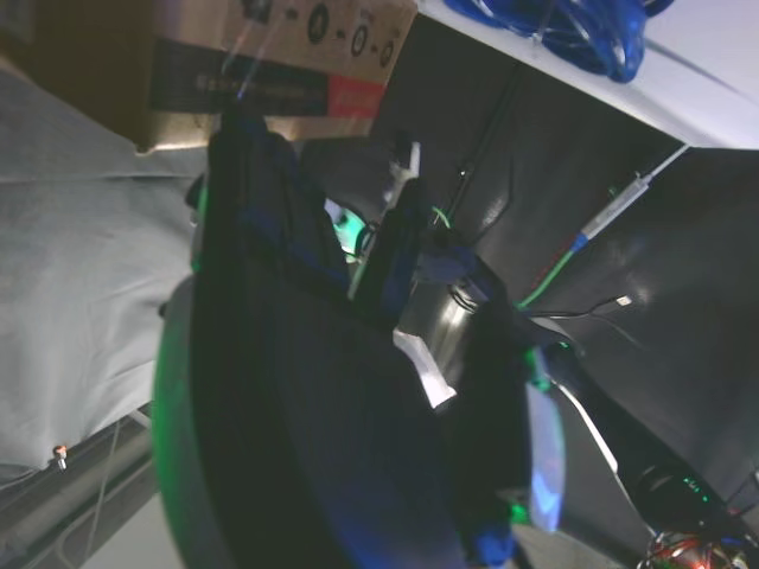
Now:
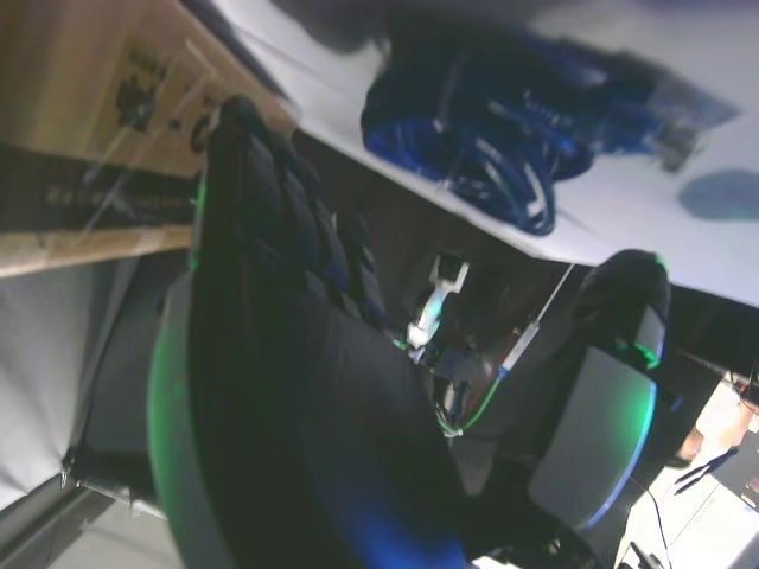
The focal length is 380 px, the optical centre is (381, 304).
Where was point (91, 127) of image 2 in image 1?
[223, 19]
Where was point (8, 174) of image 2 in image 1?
[168, 63]
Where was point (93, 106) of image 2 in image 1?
out of view
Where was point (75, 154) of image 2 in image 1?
[213, 45]
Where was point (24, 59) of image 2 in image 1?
out of view
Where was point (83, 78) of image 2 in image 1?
out of view
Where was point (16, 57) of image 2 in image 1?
out of view
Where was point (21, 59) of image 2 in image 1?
out of view
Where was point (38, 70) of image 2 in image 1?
out of view
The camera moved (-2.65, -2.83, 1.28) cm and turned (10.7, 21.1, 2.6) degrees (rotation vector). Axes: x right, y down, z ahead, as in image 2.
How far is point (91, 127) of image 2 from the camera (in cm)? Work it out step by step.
In image 1: (223, 19)
Lens distortion: too large to triangulate
Depth by eye ≈ 13.0 cm
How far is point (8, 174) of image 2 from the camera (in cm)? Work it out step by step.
In image 1: (168, 63)
Lens distortion: too large to triangulate
Depth by eye ≈ 11.1 cm
